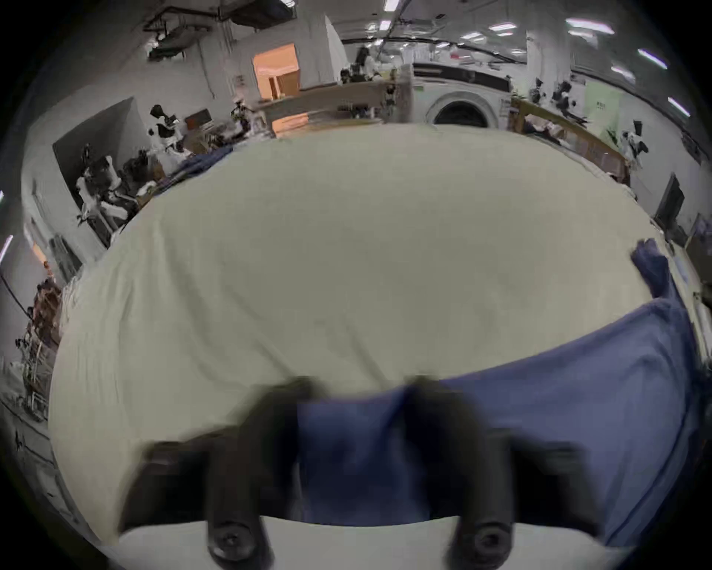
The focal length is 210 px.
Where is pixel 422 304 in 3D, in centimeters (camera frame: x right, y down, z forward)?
(4.4, 1.2, 13.5)

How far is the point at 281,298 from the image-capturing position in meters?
0.150

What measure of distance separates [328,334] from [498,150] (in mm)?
549

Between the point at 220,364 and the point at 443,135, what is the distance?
0.633m

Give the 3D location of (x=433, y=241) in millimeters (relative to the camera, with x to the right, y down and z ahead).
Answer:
(66, -38, 172)

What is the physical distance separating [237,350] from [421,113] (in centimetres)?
124.6

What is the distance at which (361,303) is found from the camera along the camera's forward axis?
14.1 cm

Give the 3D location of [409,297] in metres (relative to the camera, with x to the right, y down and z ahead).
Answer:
(0.036, 0.008, 0.140)

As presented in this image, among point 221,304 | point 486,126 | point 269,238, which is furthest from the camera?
point 486,126

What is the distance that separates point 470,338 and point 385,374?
2.24 inches

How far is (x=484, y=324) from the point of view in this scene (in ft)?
0.397

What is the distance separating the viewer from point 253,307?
0.147 meters

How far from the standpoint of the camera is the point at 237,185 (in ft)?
1.050

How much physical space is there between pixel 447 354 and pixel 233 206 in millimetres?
317

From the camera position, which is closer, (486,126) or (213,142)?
(486,126)

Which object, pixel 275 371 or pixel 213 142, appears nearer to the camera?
pixel 275 371

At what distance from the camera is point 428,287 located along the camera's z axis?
0.143 meters

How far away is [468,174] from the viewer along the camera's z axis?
25.7 cm

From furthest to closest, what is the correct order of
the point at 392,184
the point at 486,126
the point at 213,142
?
the point at 213,142
the point at 486,126
the point at 392,184

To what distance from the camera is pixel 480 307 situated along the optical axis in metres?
0.129

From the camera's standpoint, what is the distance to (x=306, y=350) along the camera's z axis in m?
0.124

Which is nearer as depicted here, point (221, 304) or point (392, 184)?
point (221, 304)

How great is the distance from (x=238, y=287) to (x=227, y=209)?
173 millimetres
